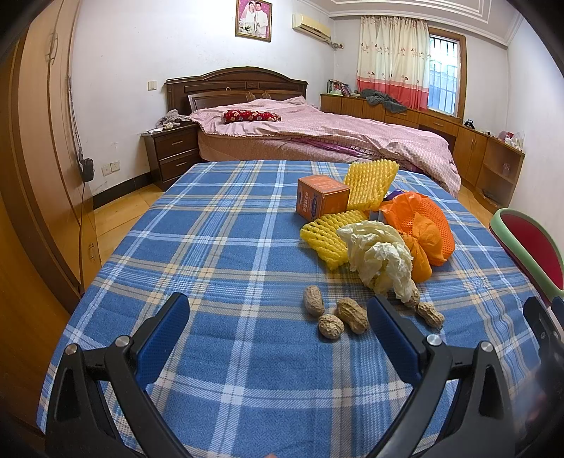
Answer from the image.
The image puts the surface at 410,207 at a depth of 210 mm.
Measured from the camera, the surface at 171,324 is 85 mm away.
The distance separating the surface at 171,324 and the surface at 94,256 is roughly 1205 mm.
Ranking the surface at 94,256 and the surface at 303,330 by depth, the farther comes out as the surface at 94,256.
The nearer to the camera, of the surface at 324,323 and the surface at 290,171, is the surface at 324,323.
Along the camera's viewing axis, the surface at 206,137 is 1547 mm out.
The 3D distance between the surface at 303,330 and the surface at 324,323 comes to 17 mm.
